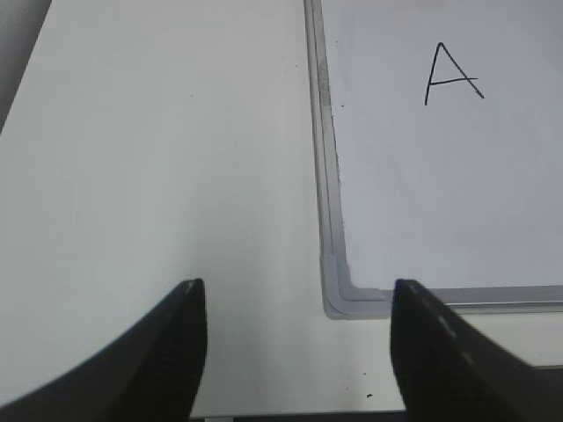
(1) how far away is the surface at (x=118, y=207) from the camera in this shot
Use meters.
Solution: 0.386
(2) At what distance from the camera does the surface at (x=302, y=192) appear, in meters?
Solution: 0.386
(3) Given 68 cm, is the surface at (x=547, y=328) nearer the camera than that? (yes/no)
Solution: yes
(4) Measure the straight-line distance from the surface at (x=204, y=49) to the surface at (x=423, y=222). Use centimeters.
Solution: 30.2
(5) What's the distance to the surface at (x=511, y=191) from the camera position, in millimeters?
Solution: 375
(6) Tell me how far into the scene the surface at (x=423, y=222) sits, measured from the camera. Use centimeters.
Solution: 36.3
